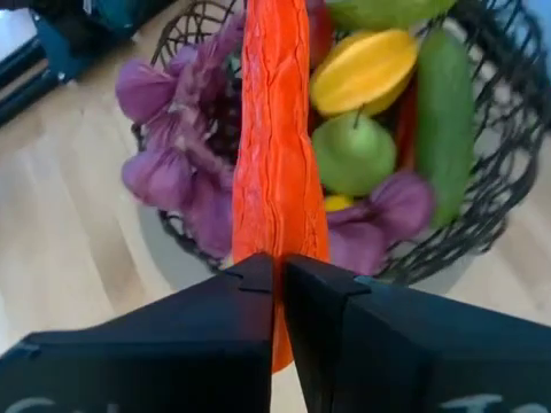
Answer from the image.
### Which of these is closer to the viewer: the surface at column 16, row 193 or the surface at column 363, row 55?
[A] the surface at column 16, row 193 [B] the surface at column 363, row 55
B

### Between the surface at column 380, row 181 and the surface at column 15, row 34, which is at greater depth?
[A] the surface at column 380, row 181 [B] the surface at column 15, row 34
B

### Could you check if the surface at column 452, row 91 is closer to the camera than 200 mm?
[A] No [B] Yes
A

### How far away from the viewer does the surface at column 60, row 73 sit?
[A] 894 mm [B] 465 mm
B

### If you stretched a string from the surface at column 350, row 17 straight to the surface at column 363, row 55, how long would it be?
[A] 54 mm [B] 37 mm
B

### Checking: how far is the surface at column 60, row 73 from the surface at column 380, row 181?
[A] 426 mm [B] 260 mm
A

